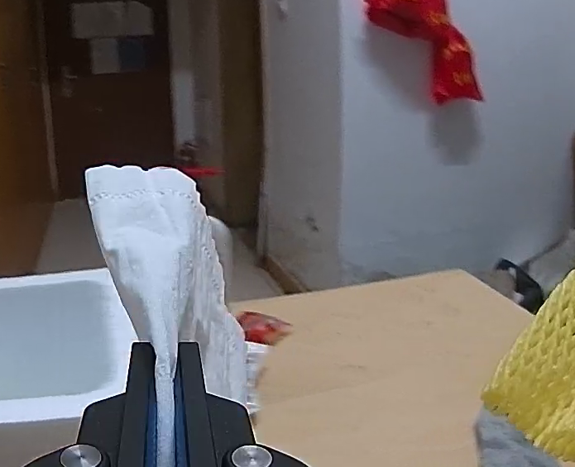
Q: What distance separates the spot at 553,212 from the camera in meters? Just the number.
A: 2.35
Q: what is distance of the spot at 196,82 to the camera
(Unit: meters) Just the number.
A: 3.93
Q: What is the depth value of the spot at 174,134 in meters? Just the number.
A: 4.20
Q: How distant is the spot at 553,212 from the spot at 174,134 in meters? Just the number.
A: 3.05
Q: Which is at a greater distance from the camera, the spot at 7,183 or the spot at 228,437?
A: spot at 7,183
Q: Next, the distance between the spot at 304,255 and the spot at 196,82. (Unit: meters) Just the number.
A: 2.26
